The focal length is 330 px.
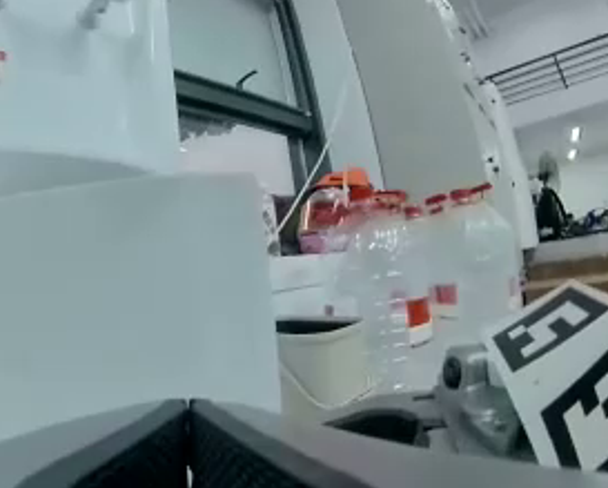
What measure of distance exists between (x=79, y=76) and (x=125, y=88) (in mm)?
54

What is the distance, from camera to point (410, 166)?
1.440 meters

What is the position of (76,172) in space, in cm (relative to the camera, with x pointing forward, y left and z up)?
(21.7, 17.3, 5.8)

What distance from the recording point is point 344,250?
0.859 metres

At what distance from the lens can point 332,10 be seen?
5.230 feet

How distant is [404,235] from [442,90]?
0.870 metres

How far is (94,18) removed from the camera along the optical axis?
11.36 inches

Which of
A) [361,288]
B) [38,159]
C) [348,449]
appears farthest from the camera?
[361,288]

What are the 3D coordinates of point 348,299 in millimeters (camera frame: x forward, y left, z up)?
(818, -106, -130)

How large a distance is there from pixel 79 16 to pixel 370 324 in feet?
2.539

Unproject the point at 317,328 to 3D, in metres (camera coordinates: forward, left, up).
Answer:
(0.760, -0.034, -0.187)

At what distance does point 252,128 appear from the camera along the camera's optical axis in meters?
1.486

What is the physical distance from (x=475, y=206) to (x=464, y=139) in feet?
1.415

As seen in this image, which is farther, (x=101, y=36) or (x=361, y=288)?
(x=361, y=288)

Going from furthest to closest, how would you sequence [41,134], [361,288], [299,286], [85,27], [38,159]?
[299,286] > [361,288] > [85,27] > [41,134] > [38,159]

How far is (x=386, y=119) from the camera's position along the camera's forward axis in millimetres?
1491

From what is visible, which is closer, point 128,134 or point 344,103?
point 128,134

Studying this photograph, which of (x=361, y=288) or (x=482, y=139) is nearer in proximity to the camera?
(x=361, y=288)

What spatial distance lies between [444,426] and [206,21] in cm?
165.0

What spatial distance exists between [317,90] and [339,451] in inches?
71.25

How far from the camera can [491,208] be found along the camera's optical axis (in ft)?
3.246

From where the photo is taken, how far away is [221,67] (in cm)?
134.3

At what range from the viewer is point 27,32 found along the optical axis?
0.230m
